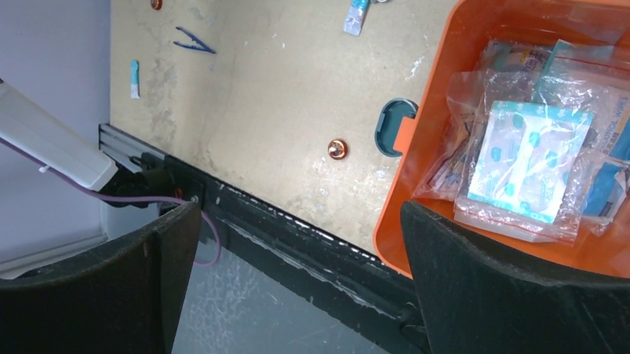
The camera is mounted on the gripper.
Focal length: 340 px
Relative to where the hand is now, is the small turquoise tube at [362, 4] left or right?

Right.

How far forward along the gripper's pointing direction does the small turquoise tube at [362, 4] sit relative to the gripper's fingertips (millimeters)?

308 mm.

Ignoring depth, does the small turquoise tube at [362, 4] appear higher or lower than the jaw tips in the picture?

Higher.

